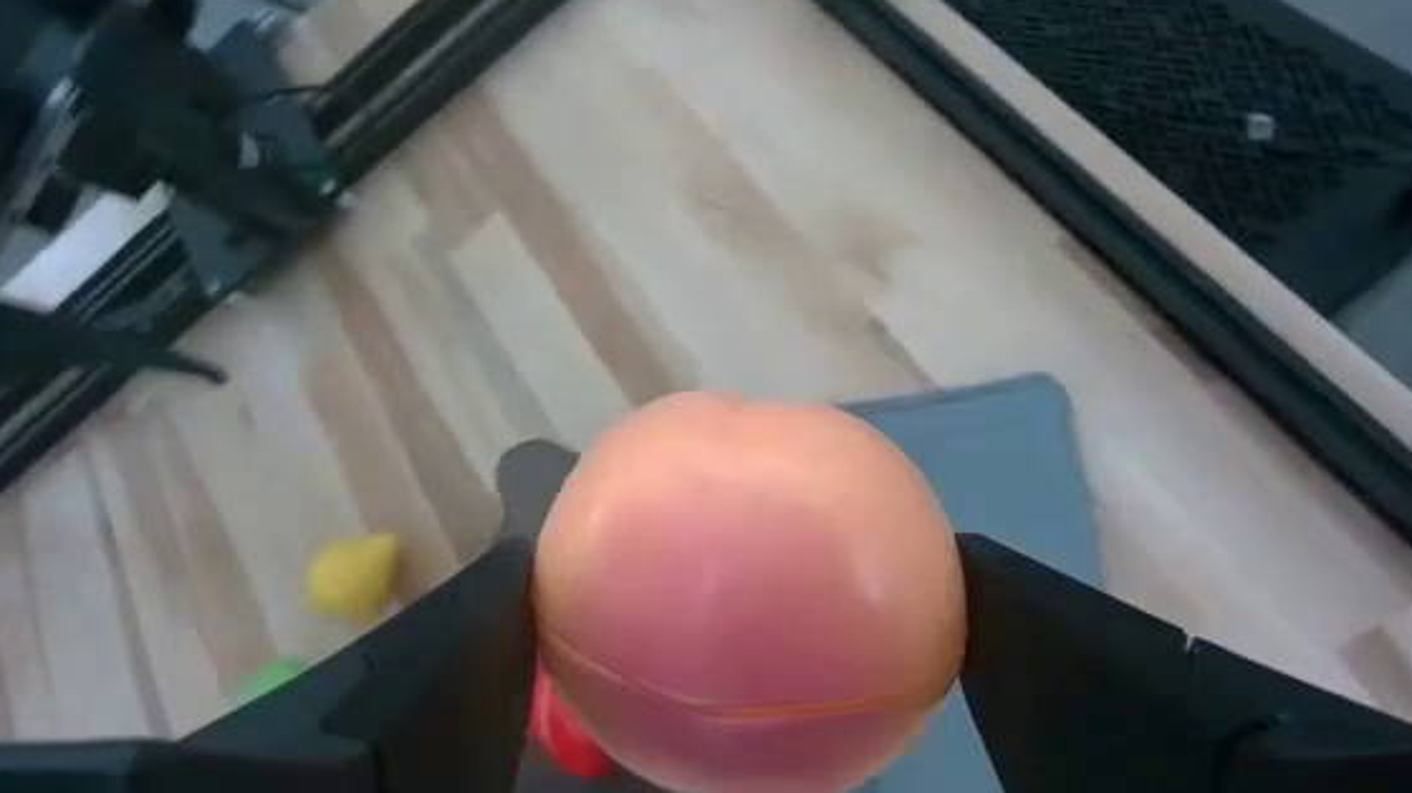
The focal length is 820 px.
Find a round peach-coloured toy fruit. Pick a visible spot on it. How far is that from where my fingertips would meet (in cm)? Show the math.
Where the fingertips would meet: at (744, 564), depth ≈ 10.9 cm
Round peach-coloured toy fruit: at (748, 630), depth ≈ 8.2 cm
Ahead = object depth − fingertip depth = 8.2 − 10.9 = -2.7 cm
Right of the fingertips ≈ -0.2 cm
Down from the fingertips ≈ 0.2 cm
Straight-line distance = √(ahead² + right² + down²) = √((-2.7)² + (-0.2)² + 0.2²) = 2.7 cm
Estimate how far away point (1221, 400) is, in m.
0.354
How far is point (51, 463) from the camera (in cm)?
60.3
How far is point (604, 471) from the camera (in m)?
0.096
